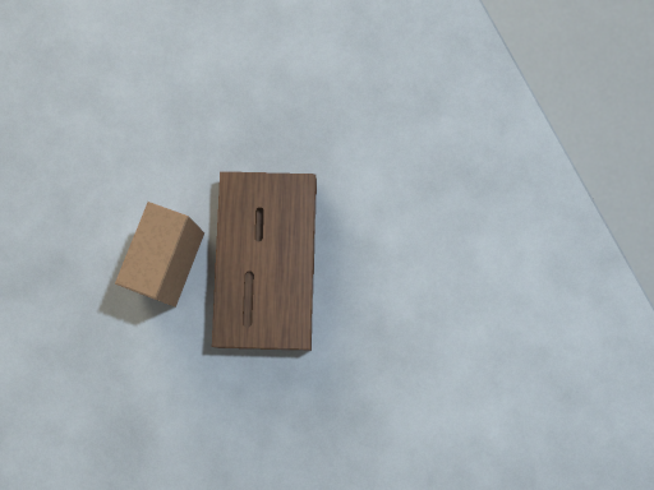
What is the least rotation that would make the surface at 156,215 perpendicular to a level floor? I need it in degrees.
90
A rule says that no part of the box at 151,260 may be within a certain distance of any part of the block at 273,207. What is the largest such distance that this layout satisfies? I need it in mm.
10
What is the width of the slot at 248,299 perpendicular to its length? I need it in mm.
5
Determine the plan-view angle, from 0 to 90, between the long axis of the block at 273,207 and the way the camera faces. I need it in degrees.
6
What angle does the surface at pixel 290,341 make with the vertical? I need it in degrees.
89
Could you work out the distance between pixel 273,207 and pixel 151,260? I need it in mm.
81
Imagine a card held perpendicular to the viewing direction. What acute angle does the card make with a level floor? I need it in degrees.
8
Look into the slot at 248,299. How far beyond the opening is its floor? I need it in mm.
4
